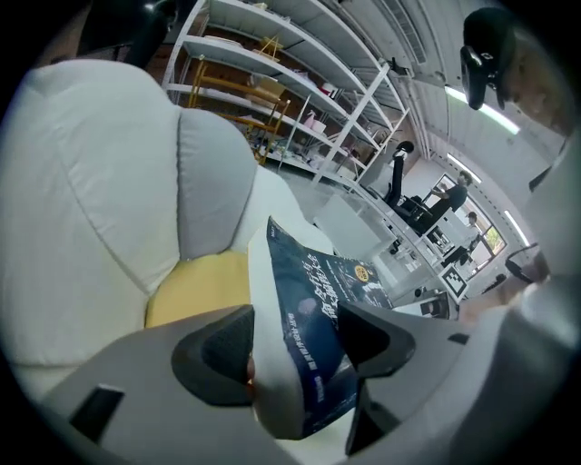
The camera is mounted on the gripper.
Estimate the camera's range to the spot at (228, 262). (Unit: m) About 0.328 metres.
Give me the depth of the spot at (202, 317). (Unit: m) About 0.061 metres.
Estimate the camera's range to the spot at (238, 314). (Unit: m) About 0.072 metres.
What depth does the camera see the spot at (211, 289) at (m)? About 0.257 metres.
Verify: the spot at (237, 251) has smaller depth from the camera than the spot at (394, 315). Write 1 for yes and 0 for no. 0
